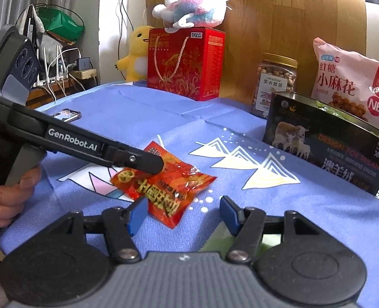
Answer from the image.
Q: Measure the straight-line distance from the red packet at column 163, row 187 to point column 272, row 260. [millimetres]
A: About 132 millimetres
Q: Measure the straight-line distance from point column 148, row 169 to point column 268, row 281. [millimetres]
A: About 136 millimetres
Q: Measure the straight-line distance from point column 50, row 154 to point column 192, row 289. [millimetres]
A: About 272 millimetres
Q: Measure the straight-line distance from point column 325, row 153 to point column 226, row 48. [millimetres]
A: About 434 millimetres
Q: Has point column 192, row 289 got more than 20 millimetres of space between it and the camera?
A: Yes
